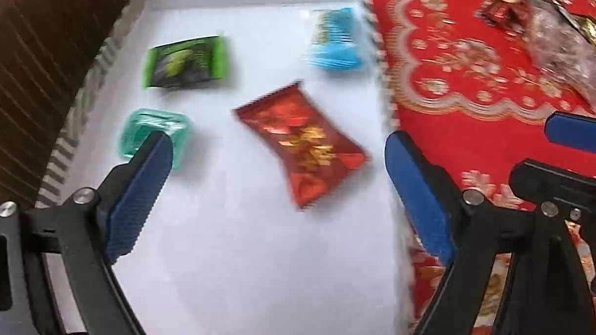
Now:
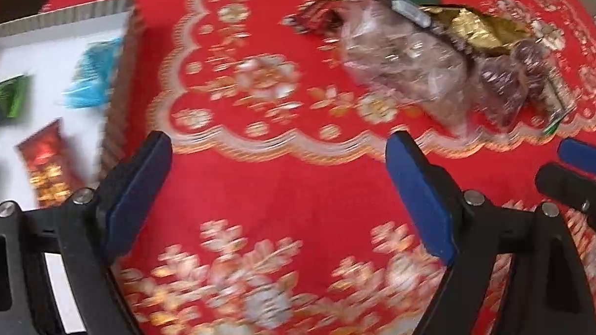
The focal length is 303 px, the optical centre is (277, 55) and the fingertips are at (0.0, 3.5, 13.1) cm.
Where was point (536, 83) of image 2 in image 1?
out of view
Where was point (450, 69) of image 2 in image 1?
[592, 61]
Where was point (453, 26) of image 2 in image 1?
[584, 32]
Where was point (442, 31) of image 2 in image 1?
[584, 33]
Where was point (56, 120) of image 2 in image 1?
[296, 82]
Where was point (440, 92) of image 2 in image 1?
[588, 78]
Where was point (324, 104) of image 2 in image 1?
[520, 80]
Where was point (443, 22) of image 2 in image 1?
[581, 27]
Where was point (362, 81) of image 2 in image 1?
[541, 66]
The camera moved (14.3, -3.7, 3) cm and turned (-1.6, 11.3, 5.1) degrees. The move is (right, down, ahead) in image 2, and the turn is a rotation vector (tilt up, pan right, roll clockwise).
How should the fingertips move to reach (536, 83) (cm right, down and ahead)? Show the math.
Same point in image 1: out of view, so can't triangulate
Estimated depth ≈ 18.2 cm
Right of the camera ≈ 21.5 cm
Down from the camera ≈ 2.3 cm
From the fingertips = (right, down, depth) − fingertips = (21.5, 2.3, 18.2) − (0.0, 3.5, 13.1) = (21.5, -1.2, 5.1) cm
Would the fingertips close on that exact spot? no
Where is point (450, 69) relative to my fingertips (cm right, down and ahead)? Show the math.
Same point in image 1: (592, 61)
Lens distortion: too large to triangulate
Estimated depth ≈ 19.9 cm
Right of the camera ≈ 12.8 cm
Down from the camera ≈ 1.0 cm
From the fingertips = (right, down, depth) − fingertips = (12.8, 1.0, 19.9) − (0.0, 3.5, 13.1) = (12.8, -2.5, 6.8) cm
Would the fingertips close on that exact spot? no
